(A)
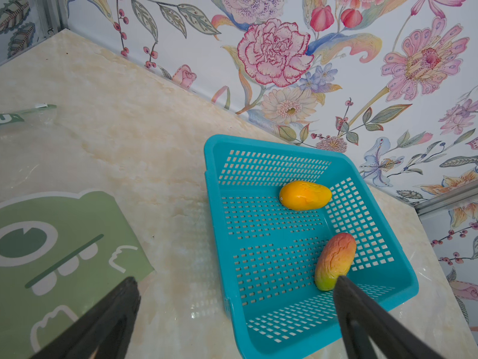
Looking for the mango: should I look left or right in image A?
right

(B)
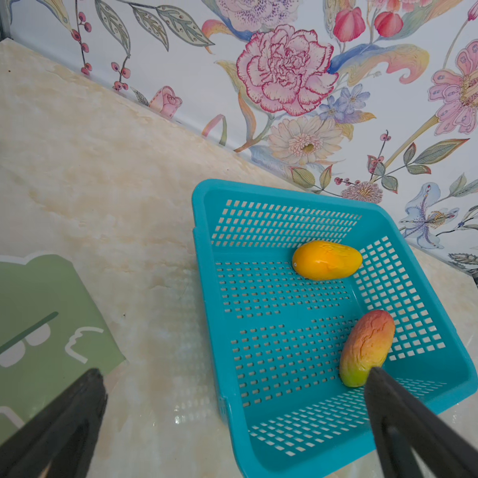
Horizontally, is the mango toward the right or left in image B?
right

